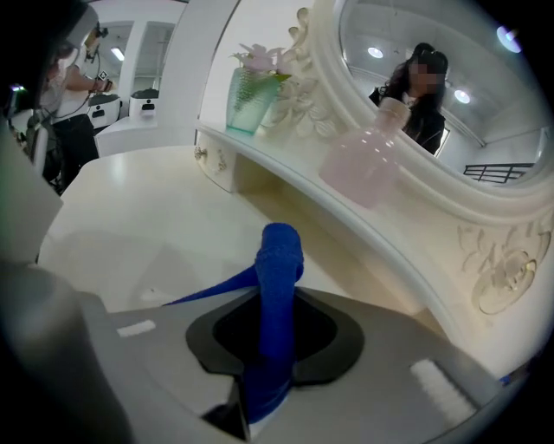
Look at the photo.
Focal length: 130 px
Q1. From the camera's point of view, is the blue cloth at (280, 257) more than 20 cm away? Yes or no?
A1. No

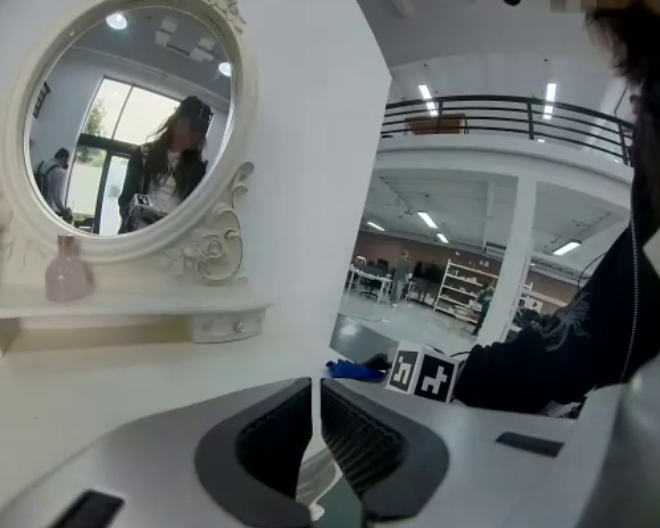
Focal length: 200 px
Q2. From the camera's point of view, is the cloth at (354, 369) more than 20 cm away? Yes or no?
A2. Yes

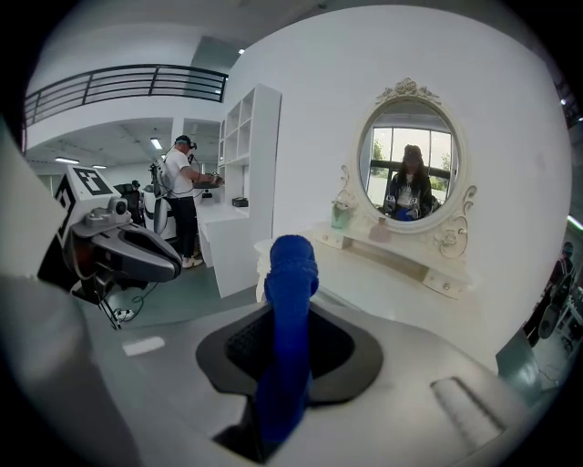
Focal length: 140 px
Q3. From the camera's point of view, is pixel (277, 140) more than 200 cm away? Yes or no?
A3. No

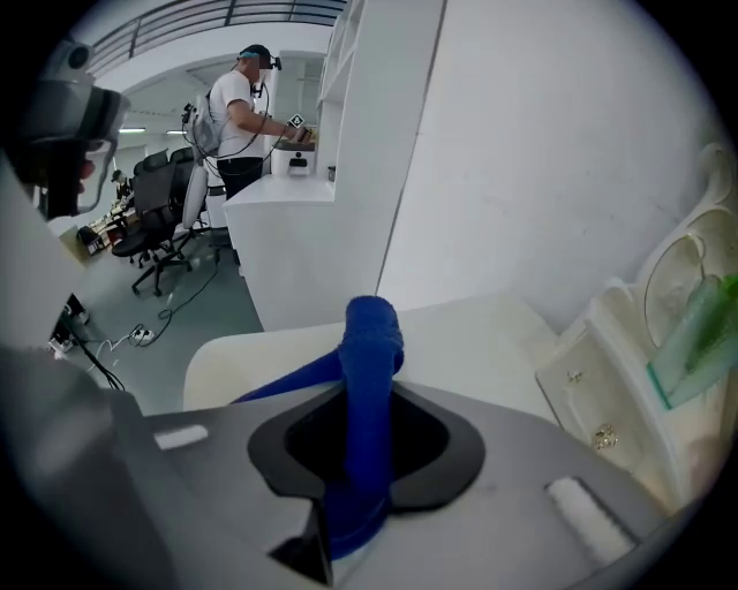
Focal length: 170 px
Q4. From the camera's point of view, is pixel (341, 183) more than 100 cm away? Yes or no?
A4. No

